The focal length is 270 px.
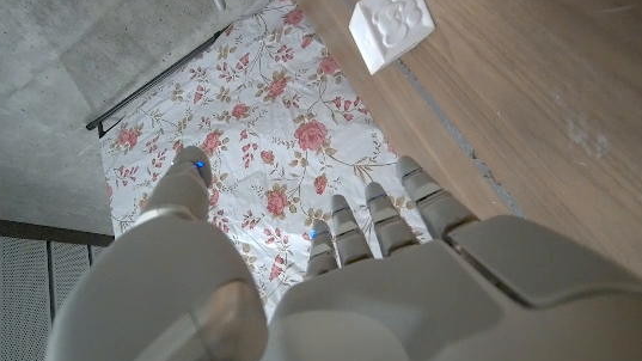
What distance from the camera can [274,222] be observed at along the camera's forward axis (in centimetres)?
64.2

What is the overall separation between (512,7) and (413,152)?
1.048 ft

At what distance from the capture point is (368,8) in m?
0.250

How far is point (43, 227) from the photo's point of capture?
123.5 centimetres

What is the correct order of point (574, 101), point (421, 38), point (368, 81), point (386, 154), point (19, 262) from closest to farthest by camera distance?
point (574, 101) < point (421, 38) < point (368, 81) < point (386, 154) < point (19, 262)

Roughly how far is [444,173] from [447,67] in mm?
177

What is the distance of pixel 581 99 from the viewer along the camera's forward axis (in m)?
0.165

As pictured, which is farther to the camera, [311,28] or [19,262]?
[19,262]

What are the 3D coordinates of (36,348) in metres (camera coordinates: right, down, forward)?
(-1.248, 0.677, 1.032)

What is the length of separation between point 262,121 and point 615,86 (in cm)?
67.6

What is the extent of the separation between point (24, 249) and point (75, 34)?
1.036 metres

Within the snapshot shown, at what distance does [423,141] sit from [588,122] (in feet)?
0.833

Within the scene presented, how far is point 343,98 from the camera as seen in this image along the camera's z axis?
68.7cm

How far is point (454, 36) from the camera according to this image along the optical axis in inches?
9.39

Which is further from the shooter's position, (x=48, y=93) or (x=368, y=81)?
(x=48, y=93)

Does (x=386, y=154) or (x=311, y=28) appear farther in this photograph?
(x=311, y=28)

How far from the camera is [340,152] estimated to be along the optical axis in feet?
2.130

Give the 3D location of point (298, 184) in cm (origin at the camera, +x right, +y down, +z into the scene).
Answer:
(-5.9, 1.1, 66.2)

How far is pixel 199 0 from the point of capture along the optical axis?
0.856 m

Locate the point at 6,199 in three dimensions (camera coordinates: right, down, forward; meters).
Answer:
(-1.354, 0.073, 1.039)

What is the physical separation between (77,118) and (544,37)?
1.302 meters

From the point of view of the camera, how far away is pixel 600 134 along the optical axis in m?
0.165

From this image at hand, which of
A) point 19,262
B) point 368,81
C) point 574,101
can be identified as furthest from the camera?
point 19,262
